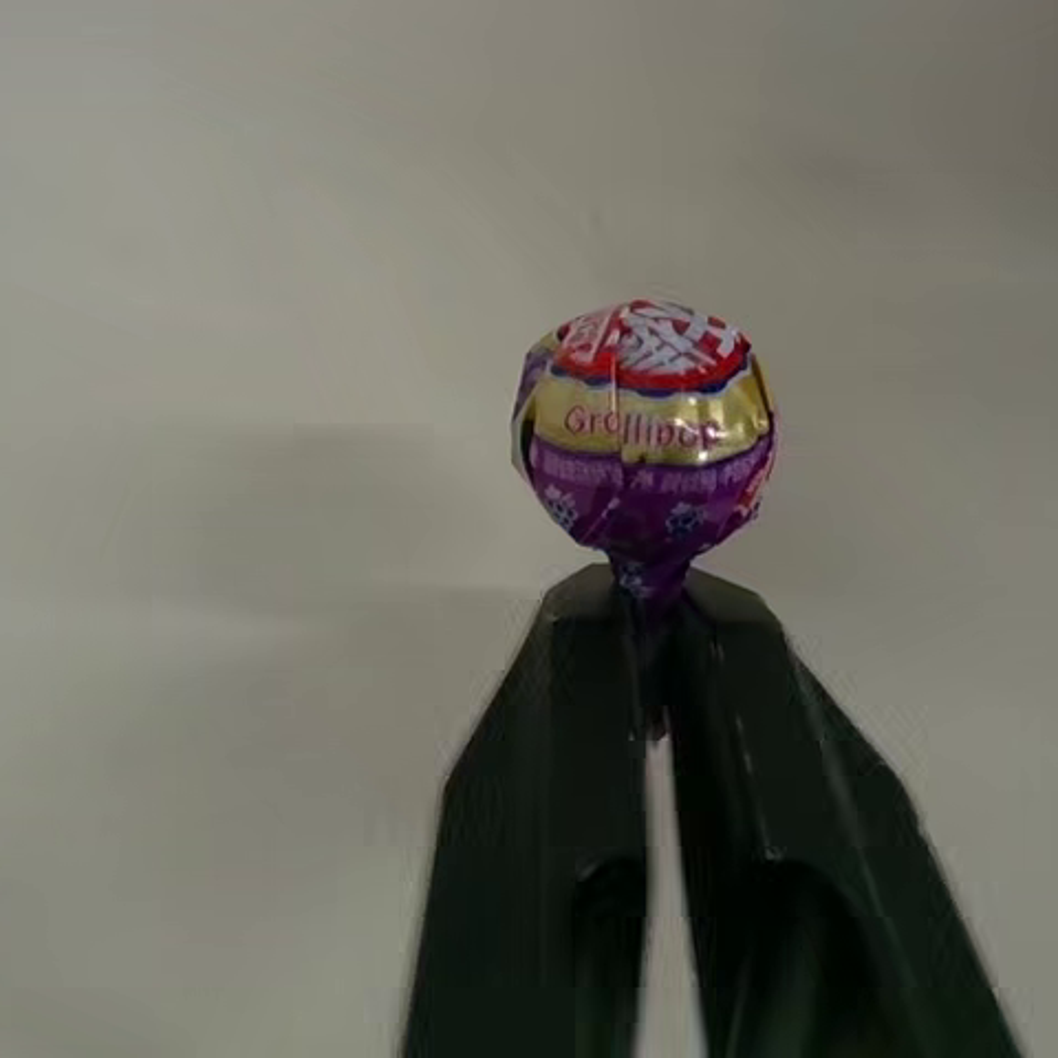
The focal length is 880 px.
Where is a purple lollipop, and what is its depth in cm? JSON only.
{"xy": [642, 433], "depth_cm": 8.1}
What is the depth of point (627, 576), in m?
0.085
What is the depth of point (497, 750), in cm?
6.9
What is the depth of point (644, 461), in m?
0.080
